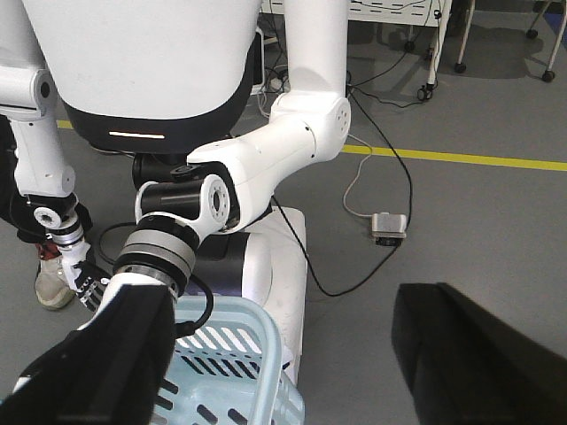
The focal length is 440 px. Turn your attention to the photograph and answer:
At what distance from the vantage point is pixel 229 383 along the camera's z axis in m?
0.56

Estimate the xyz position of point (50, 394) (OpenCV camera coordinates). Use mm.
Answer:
(-41, 35, 77)

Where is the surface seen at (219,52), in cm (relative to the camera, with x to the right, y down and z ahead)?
(-8.0, -18.1, 54.4)

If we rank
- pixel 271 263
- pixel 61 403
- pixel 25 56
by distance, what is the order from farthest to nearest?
pixel 271 263
pixel 25 56
pixel 61 403

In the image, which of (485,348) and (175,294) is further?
(175,294)

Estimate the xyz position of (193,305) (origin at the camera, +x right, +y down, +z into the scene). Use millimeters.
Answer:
(-94, 113, 457)

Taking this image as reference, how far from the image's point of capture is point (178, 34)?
0.51 meters

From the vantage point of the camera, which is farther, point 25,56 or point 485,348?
point 25,56

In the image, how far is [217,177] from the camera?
1.336 ft

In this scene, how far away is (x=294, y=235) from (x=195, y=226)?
0.76 meters

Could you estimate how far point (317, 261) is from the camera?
4.811 ft

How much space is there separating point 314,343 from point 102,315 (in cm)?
122.0

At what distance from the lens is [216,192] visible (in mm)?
408

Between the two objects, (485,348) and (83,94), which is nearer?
(485,348)

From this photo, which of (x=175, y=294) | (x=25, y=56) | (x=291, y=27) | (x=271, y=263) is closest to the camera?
(x=175, y=294)

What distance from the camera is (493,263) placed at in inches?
57.34

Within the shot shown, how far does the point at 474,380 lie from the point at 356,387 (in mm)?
1180

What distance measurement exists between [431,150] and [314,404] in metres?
1.21

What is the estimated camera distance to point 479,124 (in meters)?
2.05

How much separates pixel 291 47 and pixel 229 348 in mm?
379

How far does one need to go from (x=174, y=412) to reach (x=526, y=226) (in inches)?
56.69

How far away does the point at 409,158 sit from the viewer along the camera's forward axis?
1.87 m

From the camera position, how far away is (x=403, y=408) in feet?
3.67
